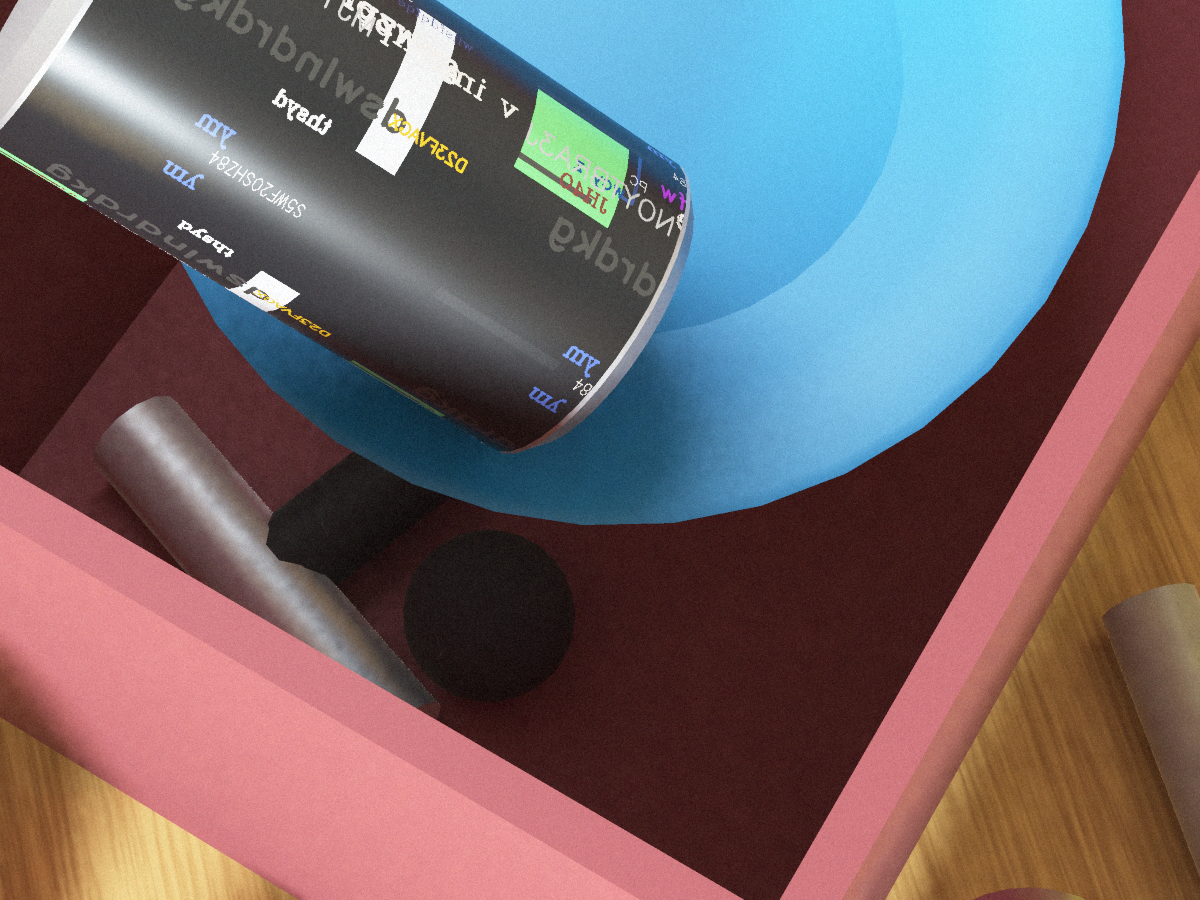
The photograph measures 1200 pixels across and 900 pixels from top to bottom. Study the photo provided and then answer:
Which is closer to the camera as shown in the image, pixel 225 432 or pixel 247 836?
pixel 247 836

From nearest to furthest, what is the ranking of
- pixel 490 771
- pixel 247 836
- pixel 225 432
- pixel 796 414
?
1. pixel 490 771
2. pixel 796 414
3. pixel 247 836
4. pixel 225 432

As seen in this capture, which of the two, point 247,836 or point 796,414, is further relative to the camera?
point 247,836

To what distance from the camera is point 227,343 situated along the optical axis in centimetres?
65.9

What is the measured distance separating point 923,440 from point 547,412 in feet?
0.720

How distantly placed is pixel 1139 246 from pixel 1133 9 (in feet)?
0.253

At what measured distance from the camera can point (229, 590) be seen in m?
0.606

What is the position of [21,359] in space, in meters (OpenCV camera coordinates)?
(-0.146, -0.023, 0.613)

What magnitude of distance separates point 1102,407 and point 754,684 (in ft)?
0.733

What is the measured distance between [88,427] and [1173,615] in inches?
11.31

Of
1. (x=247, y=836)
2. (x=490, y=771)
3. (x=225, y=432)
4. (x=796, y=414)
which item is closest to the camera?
(x=490, y=771)

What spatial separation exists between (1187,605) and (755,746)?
113 mm

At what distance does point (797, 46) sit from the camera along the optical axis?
0.513 m

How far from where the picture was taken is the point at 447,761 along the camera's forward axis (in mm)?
388

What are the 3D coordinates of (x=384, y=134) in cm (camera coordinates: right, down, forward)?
(-3.7, -5.5, 42.0)

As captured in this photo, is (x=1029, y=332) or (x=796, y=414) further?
(x=1029, y=332)

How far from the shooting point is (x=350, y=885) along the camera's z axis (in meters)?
0.533

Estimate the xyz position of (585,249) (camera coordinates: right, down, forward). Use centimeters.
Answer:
(-0.3, -3.6, 43.6)

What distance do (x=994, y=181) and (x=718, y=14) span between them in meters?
0.071

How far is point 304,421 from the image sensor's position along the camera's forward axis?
65.0 cm

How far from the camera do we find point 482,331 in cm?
43.6

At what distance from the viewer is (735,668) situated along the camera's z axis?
621mm

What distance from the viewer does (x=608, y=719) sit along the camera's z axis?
616mm
